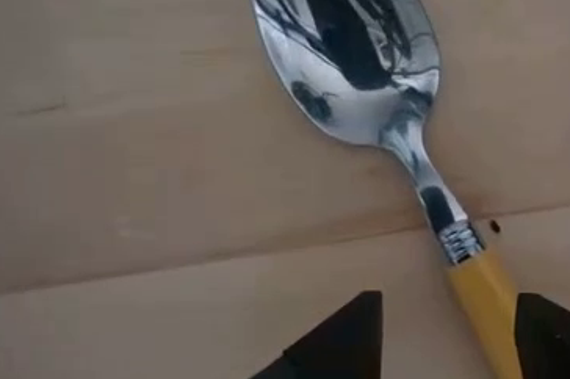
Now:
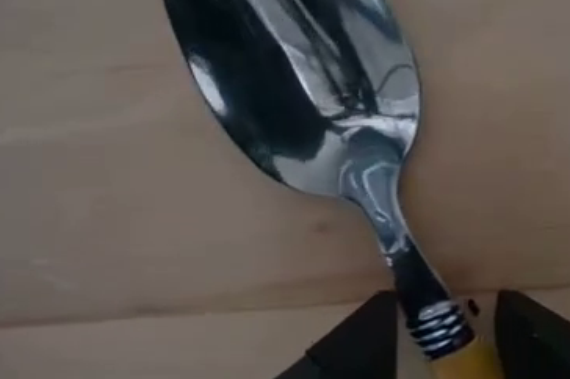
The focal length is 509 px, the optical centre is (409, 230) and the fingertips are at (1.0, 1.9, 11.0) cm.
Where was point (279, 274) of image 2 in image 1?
[334, 213]
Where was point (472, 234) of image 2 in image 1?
[486, 171]
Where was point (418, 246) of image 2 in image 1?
[443, 182]
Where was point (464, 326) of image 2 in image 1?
[479, 239]
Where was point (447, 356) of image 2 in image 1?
[463, 262]
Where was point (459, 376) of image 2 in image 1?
[471, 281]
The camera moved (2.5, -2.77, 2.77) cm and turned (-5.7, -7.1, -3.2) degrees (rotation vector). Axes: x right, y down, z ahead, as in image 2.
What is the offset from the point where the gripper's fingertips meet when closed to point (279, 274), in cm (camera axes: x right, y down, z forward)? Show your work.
Same point in image 1: (334, 213)
Lens distortion: small
With the camera's turn undone = (334, 213) rotated by (5.7, 7.1, 3.2) degrees = (400, 160)
Shift in x = 400 − 279 = 121 px
Pixels from centre = 400 − 409 = -9 px
Depth = (focal length × move right − pixels from centre × move ahead) ÷ shift = (509 × 2.5 − (-9) × 2.77) ÷ 121 = (1272.5 − (-24.93)) ÷ 121 = 1297.43 ÷ 121 = 10.7 cm
Right of the camera = (x − centre x) × depth ÷ focal length = (279 − 409) × 10.7 ÷ 509 = -2.7 cm
Down from the camera = (y − centre y) × depth ÷ focal length = (274 − 230) × 10.7 ÷ 509 = 0.9 cm
Offset = (right, down, depth) − fingertips = (-2.7, 0.9, 10.7) − (1.0, 1.9, 11.0) = (-3.7, -1.0, -0.3) cm
Is that point where the fingertips would close? maybe
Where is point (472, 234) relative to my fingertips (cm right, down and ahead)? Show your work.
Same point in image 1: (486, 171)
Lens distortion: small
With the camera's turn undone = (486, 171) rotated by (5.7, 7.1, 3.2) degrees = (559, 123)
Shift in y = 123 − 234 = -111 px
Pixels from centre = 123 − 230 = -107 px
Depth = (focal length × move down − pixels from centre × move ahead) ÷ shift = (509 × (-2.77) − (-107) × 2.77) ÷ (-111) = (-1409.93 − (-296.39)) ÷ (-111) = -1113.54 ÷ (-111) = 10.0 cm
Right of the camera = (x − centre x) × depth ÷ focal length = (472 − 409) × 10.0 ÷ 509 = 1.2 cm
Down from the camera = (y − centre y) × depth ÷ focal length = (234 − 230) × 10.0 ÷ 509 = 0.1 cm
Offset = (right, down, depth) − fingertips = (1.2, 0.1, 10.0) − (1.0, 1.9, 11.0) = (0.2, -1.8, -1.0) cm
Is that point where the fingertips would close? no
